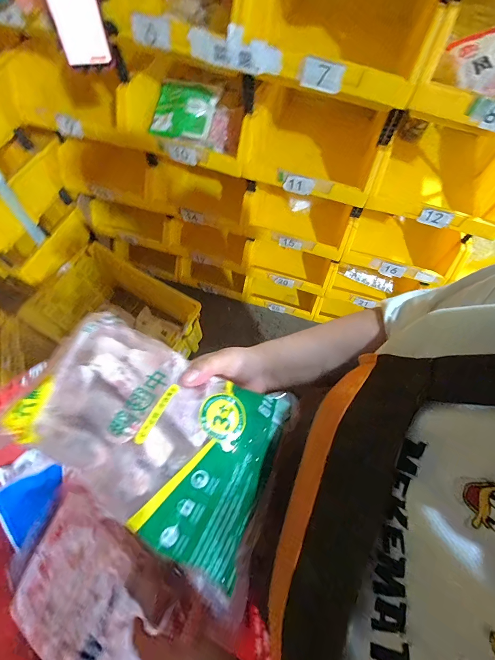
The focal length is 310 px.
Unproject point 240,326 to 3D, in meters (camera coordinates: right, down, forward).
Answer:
(-0.030, -0.030, 1.593)

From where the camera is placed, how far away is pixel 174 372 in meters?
0.314

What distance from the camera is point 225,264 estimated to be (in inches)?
51.70

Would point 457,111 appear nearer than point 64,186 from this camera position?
Yes

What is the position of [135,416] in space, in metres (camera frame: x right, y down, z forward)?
(-0.095, 0.073, 0.282)

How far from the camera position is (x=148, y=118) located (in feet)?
2.714

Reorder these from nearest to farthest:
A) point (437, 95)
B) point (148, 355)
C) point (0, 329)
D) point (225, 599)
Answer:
point (225, 599), point (148, 355), point (437, 95), point (0, 329)

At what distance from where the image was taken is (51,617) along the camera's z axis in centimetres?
55.7

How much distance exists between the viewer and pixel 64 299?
135.2cm

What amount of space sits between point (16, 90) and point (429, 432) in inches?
49.61

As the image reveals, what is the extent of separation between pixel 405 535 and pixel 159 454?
0.193m

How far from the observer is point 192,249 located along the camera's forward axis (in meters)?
1.311

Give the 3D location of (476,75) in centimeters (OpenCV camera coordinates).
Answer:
(43.6, -48.5, 52.8)

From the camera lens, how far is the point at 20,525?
681mm

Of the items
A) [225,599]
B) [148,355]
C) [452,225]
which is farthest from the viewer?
[452,225]

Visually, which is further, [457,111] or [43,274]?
[43,274]

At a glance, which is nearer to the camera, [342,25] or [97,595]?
[97,595]

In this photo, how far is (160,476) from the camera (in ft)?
0.911

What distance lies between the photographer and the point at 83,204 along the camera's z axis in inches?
51.51

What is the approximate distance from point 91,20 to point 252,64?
0.938 ft

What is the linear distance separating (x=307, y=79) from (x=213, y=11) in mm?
383

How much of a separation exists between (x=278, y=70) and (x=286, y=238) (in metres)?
0.502

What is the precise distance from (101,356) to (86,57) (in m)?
0.596
